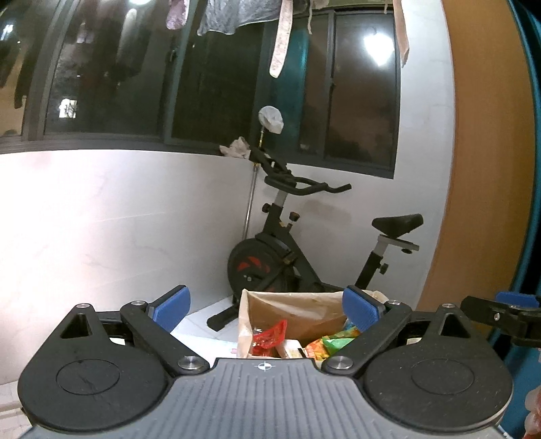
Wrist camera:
the spot at pixel (165,120) distance from lens - 1198 millimetres
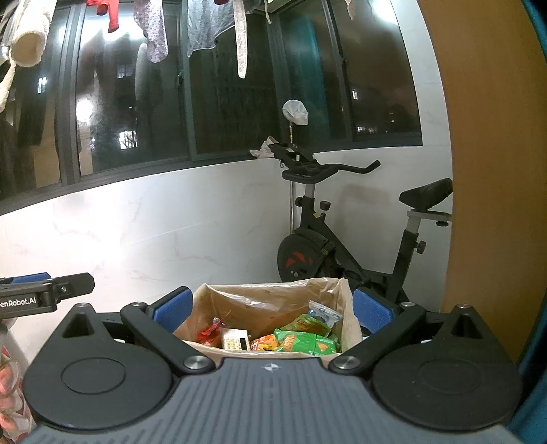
the spot at pixel (149,218) distance from lens - 1216 millimetres
